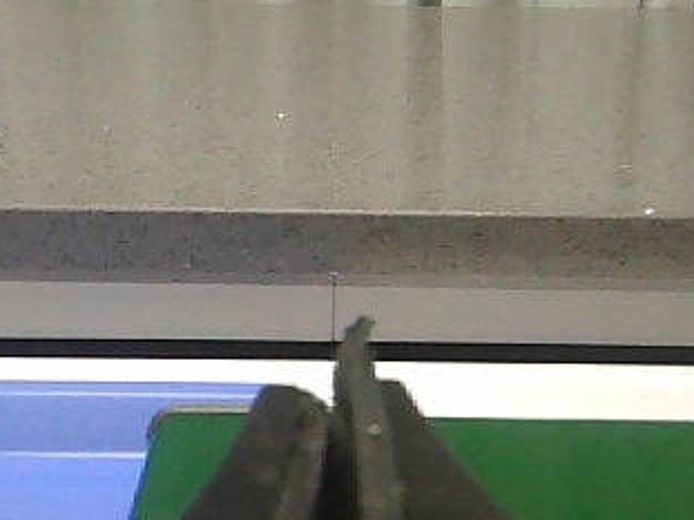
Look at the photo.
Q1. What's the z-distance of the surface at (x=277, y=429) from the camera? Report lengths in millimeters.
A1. The camera is 107 mm from the surface at (x=277, y=429).

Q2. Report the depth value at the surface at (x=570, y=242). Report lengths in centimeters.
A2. Its depth is about 62.6 cm.

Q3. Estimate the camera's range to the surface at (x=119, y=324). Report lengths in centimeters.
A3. Looks like 65.5 cm.

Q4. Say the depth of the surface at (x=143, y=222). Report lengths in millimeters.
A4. About 619 mm from the camera.

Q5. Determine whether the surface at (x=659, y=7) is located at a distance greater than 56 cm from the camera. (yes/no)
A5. Yes

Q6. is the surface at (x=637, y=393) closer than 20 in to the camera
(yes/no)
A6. No

